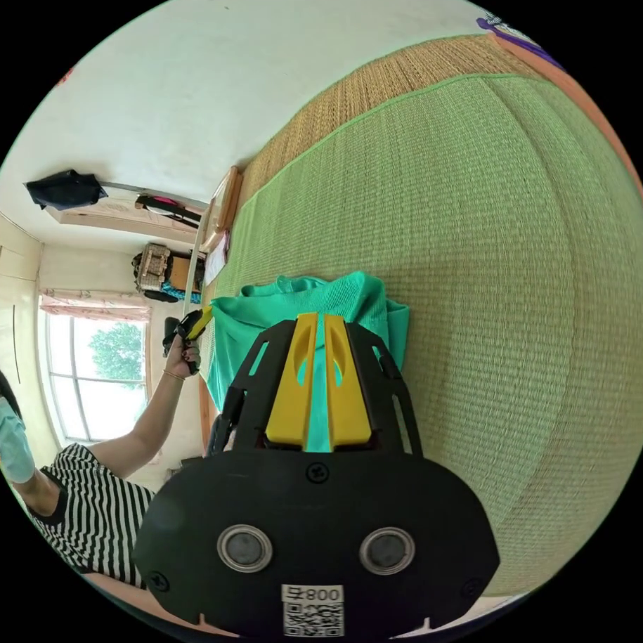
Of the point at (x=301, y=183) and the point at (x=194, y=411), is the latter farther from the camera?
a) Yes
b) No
a) Yes
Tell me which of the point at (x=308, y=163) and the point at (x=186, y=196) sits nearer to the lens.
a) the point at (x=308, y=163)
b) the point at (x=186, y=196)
a) the point at (x=308, y=163)
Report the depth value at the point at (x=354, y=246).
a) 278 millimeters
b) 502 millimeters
a) 278 millimeters
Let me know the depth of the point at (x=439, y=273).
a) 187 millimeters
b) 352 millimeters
a) 187 millimeters
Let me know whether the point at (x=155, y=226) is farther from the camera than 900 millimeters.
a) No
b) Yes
b) Yes
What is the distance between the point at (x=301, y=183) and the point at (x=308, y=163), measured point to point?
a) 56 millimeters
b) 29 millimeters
a) 56 millimeters
